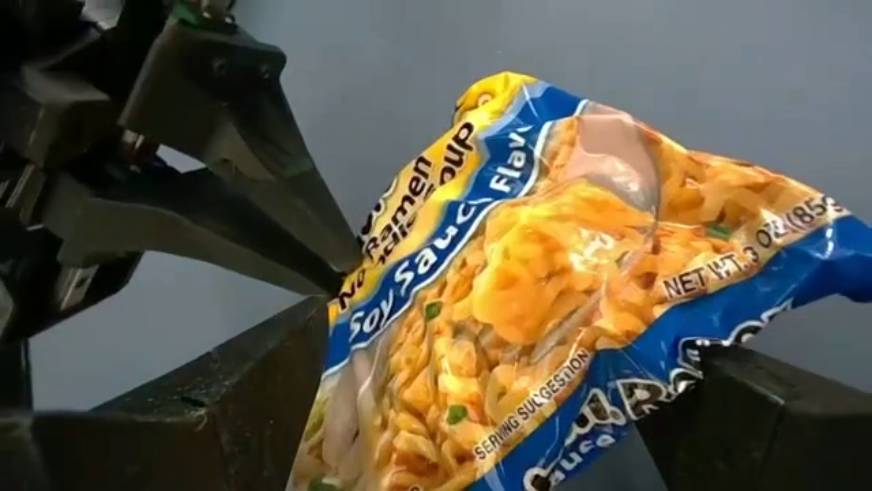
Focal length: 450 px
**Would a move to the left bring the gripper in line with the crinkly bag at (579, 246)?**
no

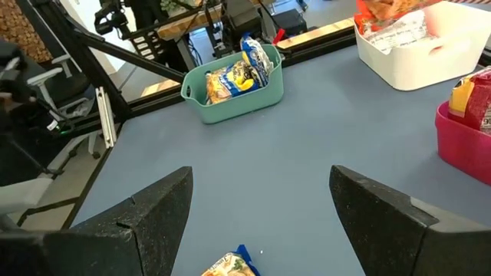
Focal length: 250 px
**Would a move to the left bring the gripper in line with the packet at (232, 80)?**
yes

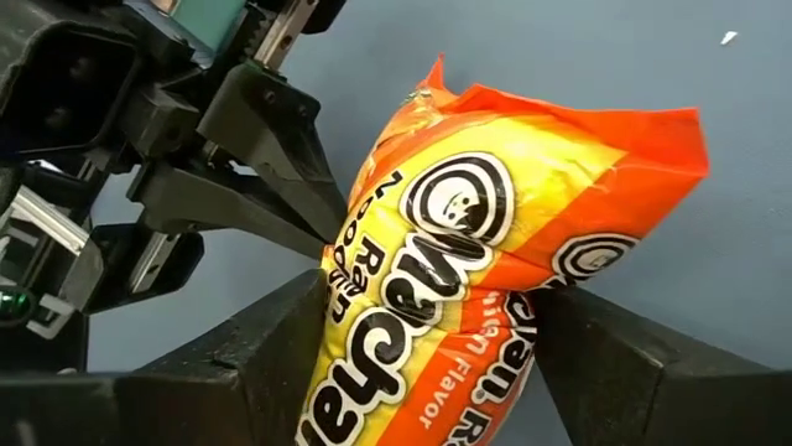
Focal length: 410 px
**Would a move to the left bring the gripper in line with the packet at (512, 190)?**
no

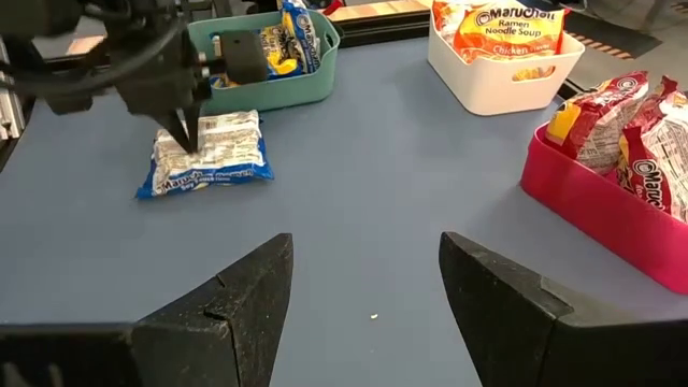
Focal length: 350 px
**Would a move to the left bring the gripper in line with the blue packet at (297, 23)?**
yes

